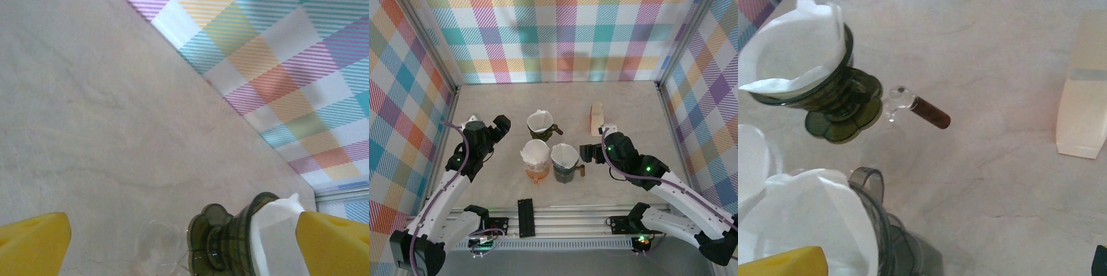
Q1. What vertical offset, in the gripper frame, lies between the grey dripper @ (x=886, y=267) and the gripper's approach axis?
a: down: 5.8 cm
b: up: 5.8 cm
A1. a: down: 5.8 cm

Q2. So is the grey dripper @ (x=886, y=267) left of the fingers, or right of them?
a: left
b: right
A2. a: left

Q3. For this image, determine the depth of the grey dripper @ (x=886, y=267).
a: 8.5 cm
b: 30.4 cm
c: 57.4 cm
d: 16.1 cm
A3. d: 16.1 cm

